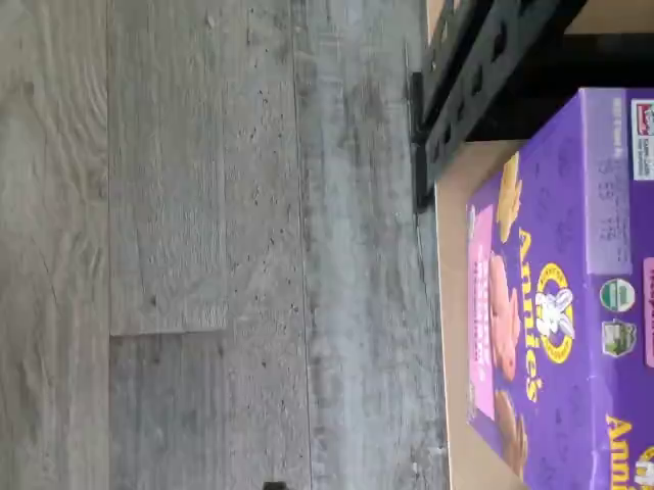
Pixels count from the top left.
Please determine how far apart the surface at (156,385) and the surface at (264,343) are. 82 mm.
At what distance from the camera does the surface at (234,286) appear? 454 mm.
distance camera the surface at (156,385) 447 mm.
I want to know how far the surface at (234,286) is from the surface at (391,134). 165 mm.
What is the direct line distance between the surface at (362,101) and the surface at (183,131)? 138 mm.
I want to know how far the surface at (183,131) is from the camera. 468 mm.
